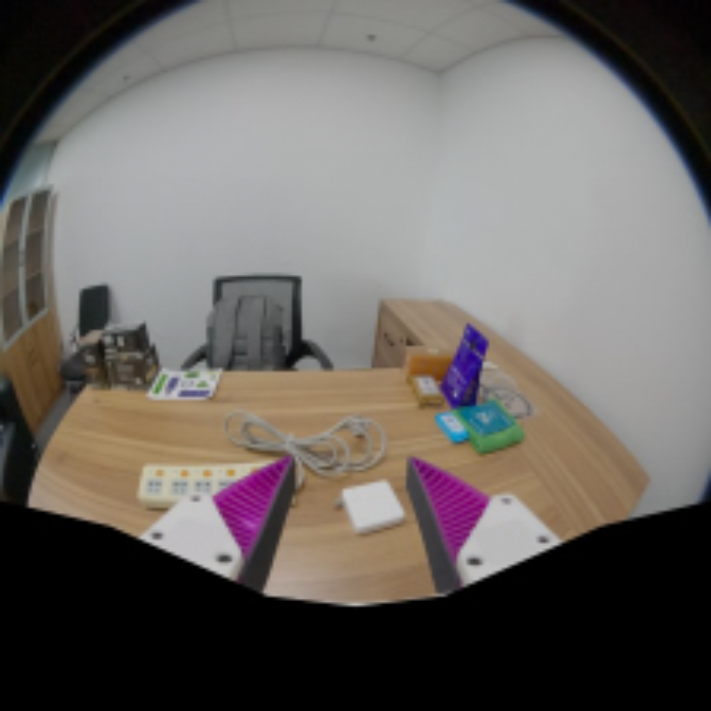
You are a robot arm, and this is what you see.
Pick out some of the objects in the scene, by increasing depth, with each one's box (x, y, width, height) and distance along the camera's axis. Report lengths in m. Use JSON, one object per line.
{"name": "white power strip", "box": [136, 460, 137, 48], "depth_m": 0.316}
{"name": "white square power adapter", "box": [343, 479, 63, 54], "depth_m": 0.368}
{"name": "coiled white cable", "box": [225, 409, 162, 80], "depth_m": 0.493}
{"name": "small brown box", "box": [105, 346, 54, 44], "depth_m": 0.515}
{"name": "green box", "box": [454, 400, 70, 54], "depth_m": 0.533}
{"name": "blue packet", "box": [435, 413, 35, 31], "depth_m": 0.566}
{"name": "blue packet", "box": [457, 400, 54, 35], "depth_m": 0.577}
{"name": "purple snack bag", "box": [441, 324, 48, 85], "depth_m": 0.636}
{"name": "small brown box", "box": [403, 346, 51, 35], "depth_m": 0.737}
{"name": "gray backpack", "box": [206, 295, 80, 76], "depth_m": 1.037}
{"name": "black office chair", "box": [181, 276, 152, 95], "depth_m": 1.194}

